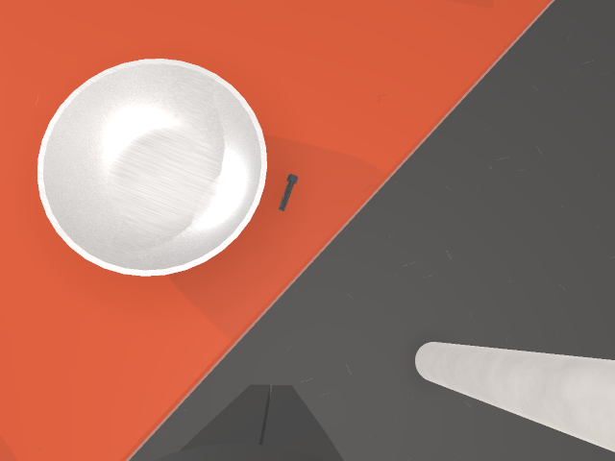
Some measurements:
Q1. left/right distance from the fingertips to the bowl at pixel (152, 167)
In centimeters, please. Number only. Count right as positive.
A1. -7.7

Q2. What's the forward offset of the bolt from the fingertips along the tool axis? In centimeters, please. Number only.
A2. 14.5

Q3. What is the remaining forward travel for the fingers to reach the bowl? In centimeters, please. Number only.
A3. 14.9

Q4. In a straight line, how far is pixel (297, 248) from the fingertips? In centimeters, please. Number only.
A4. 13.9

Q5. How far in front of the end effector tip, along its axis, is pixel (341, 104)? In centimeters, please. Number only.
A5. 17.1

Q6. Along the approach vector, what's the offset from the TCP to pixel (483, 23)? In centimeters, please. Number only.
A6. 19.4

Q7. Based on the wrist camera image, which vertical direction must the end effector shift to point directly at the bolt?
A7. up

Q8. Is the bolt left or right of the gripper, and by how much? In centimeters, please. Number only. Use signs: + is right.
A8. 0.1

